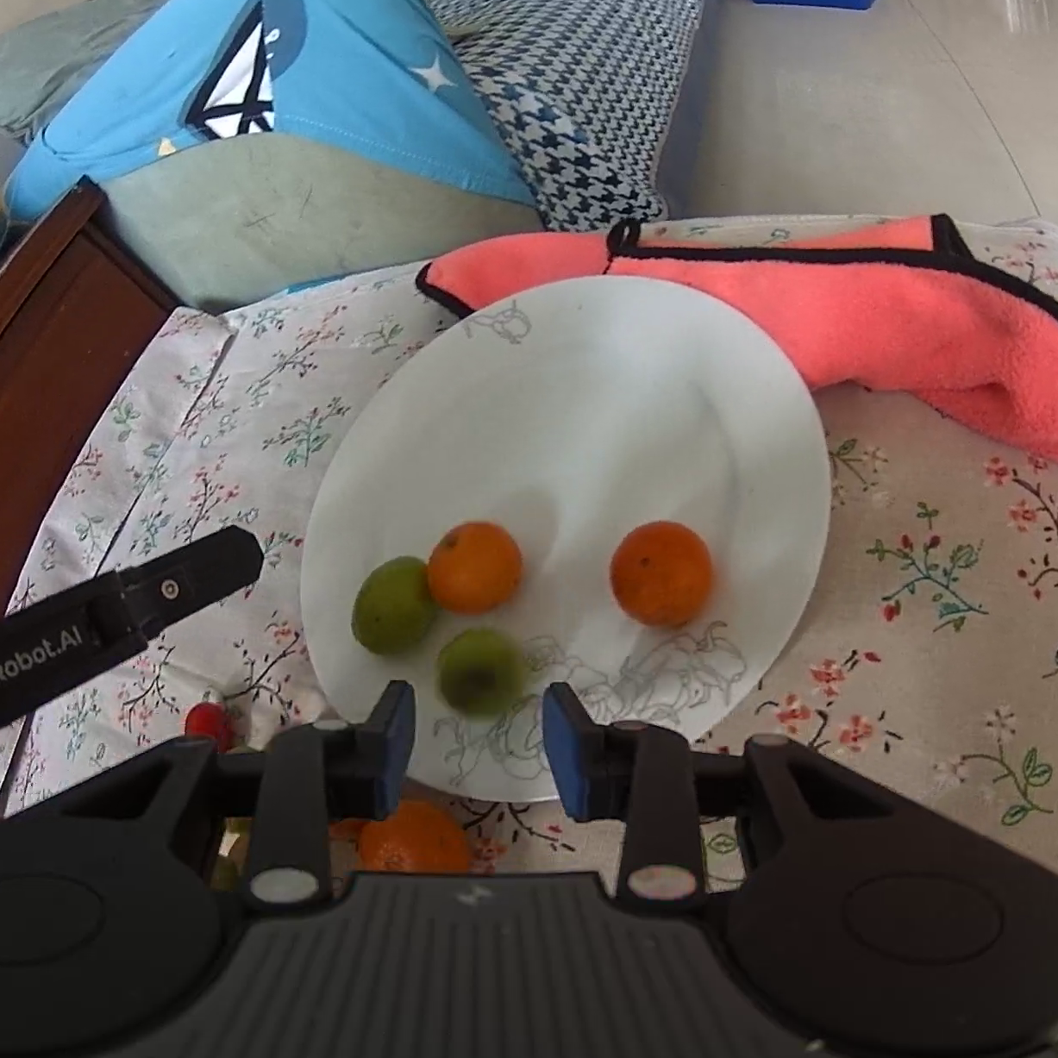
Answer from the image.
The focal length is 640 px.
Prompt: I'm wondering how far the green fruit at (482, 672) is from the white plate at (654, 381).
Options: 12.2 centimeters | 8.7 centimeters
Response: 12.2 centimeters

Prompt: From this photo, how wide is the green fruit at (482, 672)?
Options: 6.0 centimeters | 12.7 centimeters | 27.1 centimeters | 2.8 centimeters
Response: 2.8 centimeters

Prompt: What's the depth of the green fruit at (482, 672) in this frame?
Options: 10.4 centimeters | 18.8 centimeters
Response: 18.8 centimeters

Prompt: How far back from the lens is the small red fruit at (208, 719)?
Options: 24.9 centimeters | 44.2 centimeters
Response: 24.9 centimeters

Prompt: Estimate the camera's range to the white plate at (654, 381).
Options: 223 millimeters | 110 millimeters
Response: 223 millimeters

